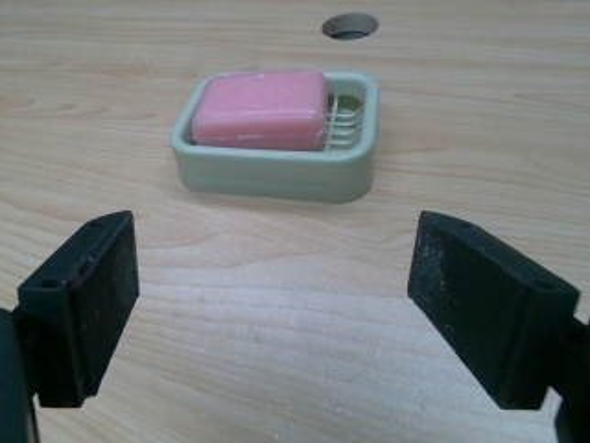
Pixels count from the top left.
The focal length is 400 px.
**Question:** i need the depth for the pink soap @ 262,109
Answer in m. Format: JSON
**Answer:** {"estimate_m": 0.228}

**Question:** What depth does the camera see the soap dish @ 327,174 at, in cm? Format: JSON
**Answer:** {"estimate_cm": 21.8}

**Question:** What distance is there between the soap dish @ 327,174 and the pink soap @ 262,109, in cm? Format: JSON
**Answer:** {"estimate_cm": 5.2}

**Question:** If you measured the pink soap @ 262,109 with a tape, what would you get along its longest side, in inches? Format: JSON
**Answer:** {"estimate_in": 3.0}

